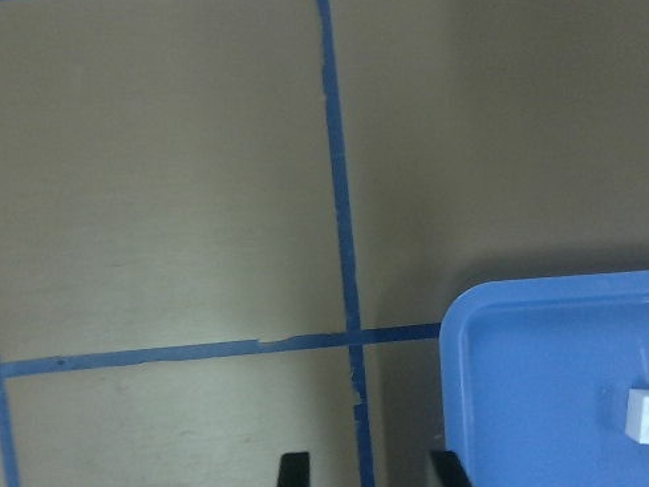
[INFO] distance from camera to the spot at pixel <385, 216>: 40.7 centimetres.
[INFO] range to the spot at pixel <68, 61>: 39.6 centimetres.
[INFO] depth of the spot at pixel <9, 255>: 40.1 centimetres.
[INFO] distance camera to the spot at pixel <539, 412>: 41.4 centimetres.
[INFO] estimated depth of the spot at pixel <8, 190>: 39.9 centimetres.
